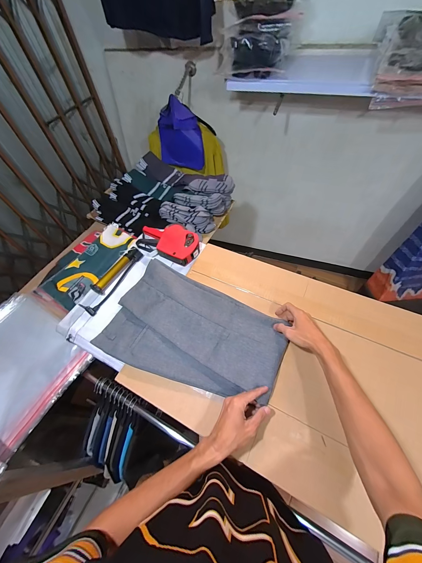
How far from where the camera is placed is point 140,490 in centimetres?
41.2

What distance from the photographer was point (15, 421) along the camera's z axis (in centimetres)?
62.3

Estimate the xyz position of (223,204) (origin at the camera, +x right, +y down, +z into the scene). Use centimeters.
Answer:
(5.7, -34.9, 104.9)

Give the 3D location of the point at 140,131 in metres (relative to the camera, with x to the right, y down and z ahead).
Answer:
(-0.502, -1.063, 1.648)

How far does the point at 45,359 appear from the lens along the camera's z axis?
722 millimetres

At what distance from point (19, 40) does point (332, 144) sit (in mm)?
1768

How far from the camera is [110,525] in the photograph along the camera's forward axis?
1.211 feet

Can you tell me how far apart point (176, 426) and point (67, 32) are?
210.9 centimetres

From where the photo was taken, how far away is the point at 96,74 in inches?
58.28

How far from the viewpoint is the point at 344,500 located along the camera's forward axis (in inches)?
17.21

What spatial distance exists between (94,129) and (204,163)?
3.305ft

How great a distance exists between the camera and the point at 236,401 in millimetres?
477

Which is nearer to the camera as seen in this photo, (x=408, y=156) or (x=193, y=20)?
(x=193, y=20)

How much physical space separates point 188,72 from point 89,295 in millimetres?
1342

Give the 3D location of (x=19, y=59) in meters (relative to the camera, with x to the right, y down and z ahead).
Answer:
(-1.015, -1.176, 1.232)

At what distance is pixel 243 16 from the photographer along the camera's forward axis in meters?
0.895

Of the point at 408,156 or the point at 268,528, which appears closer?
the point at 268,528

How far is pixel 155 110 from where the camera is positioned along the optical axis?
1.524 m

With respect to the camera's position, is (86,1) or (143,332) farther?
(86,1)

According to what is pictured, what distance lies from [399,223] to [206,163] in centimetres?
124.3

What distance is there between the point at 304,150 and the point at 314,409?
1.436 metres

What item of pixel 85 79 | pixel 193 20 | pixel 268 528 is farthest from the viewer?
pixel 85 79

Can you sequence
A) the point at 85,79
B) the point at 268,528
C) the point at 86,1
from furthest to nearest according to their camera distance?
the point at 85,79, the point at 86,1, the point at 268,528
